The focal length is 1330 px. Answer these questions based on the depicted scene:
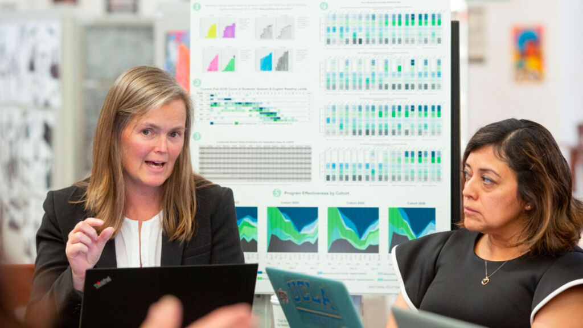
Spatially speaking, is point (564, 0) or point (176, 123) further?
point (564, 0)

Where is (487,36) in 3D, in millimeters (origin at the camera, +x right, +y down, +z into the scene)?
(1938, -1258, 13148)

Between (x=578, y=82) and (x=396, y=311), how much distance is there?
10776mm

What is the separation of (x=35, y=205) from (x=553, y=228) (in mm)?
4283

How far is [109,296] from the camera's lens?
319 centimetres

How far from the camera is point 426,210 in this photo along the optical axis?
17.4ft

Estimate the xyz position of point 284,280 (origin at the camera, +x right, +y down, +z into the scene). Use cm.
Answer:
(-2, 35, 397)

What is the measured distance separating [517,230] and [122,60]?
12.5ft

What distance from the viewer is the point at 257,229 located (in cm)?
534

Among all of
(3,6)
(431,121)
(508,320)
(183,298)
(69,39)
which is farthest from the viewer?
(3,6)

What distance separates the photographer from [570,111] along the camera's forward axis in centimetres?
1309

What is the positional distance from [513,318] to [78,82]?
166 inches

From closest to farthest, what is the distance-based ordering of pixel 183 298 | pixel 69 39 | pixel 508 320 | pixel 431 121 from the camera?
pixel 183 298, pixel 508 320, pixel 431 121, pixel 69 39

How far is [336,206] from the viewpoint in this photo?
5324mm

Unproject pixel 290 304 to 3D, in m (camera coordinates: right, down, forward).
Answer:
(0.00, 0.43, 4.07)

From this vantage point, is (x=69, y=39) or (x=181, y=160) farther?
(x=69, y=39)

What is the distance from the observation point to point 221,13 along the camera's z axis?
5.39m

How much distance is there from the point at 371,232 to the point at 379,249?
77mm

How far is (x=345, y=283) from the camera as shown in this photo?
17.5 ft

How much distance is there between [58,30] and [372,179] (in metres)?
2.81

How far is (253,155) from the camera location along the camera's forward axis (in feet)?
17.6

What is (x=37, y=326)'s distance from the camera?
139cm
